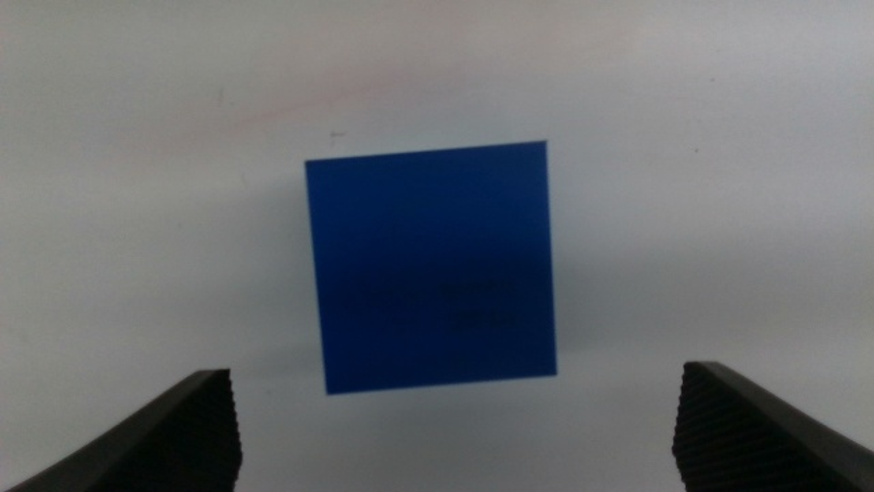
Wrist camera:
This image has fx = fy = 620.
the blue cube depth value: 128 millimeters
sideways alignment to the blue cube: left: 6 millimeters
